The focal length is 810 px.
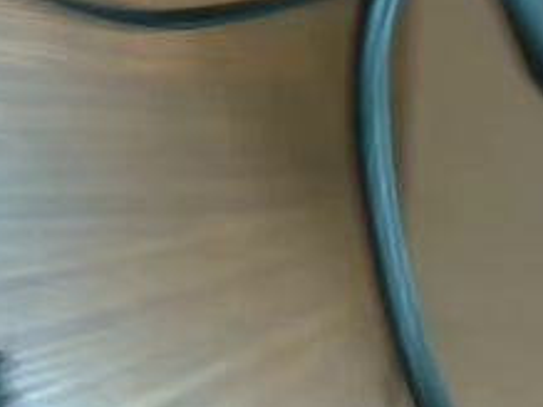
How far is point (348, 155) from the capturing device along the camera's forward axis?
825mm

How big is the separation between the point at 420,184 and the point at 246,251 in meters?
0.344

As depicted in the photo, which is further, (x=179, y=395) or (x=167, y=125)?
(x=179, y=395)

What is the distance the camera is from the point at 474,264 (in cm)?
93.4

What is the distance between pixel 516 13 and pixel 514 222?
2.285 ft

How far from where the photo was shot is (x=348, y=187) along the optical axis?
83.2 cm

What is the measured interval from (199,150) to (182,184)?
0.102 ft

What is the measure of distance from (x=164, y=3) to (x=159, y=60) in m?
0.040

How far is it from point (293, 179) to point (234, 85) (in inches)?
5.03

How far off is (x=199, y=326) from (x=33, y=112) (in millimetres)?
231

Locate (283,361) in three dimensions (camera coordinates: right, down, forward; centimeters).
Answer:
(1.4, 14.1, 75.3)

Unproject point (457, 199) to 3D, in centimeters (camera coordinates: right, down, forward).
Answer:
(22.1, -0.4, 93.7)

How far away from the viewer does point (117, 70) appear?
537 millimetres

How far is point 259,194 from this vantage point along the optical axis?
0.694 meters

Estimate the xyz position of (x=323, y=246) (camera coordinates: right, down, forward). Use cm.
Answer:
(5.3, 4.1, 79.7)

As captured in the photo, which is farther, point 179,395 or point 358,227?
point 358,227

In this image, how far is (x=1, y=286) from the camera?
0.482 m

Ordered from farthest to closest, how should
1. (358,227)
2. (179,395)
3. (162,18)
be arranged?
(358,227)
(179,395)
(162,18)

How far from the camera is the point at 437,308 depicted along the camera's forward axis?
96.6 centimetres

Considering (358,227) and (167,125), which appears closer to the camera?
(167,125)

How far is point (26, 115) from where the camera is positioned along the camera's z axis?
1.579ft

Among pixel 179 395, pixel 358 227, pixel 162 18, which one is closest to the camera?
pixel 162 18

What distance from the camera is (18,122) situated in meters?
0.477
